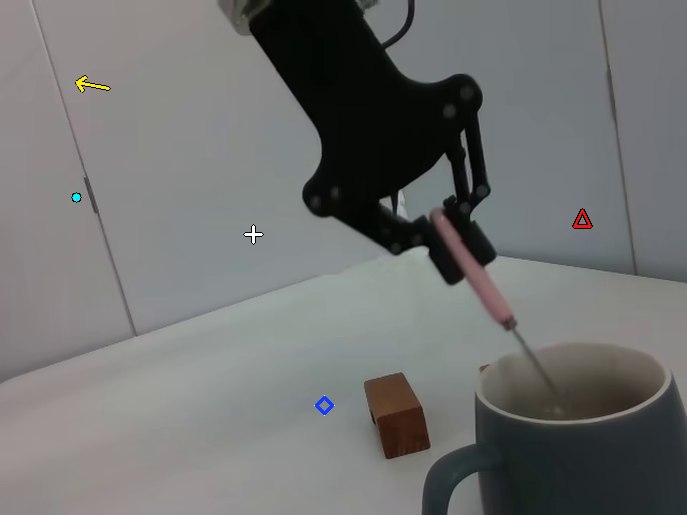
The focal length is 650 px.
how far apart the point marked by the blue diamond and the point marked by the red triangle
36.2 centimetres

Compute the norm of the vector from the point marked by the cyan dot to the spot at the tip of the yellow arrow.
14.5 centimetres

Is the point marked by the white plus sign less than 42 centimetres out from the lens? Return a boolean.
false

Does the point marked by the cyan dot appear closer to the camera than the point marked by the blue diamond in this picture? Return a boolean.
false

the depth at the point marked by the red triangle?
70.4 centimetres

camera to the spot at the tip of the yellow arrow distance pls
82.5 centimetres

